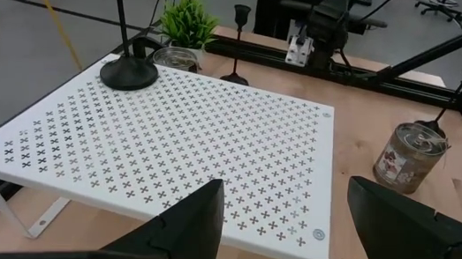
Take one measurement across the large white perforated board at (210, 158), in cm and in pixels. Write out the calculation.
Physical span ~ 31.8 cm
Edges: (22, 112), (331, 189)
Span in pixels = sqrt((331 - 22)**2 + (189 - 112)**2) = 318 px
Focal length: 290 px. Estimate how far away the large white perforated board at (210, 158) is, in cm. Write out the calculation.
Depth = focal length * physical span / span in pixels = 290 * 31.8 / 318 = 29.0 cm
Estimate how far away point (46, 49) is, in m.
2.191
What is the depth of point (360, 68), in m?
0.736
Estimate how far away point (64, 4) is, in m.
2.844
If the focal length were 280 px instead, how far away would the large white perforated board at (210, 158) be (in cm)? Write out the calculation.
Depth = focal length * physical span / span in pixels = 280 * 31.8 / 318 = 28.0 cm
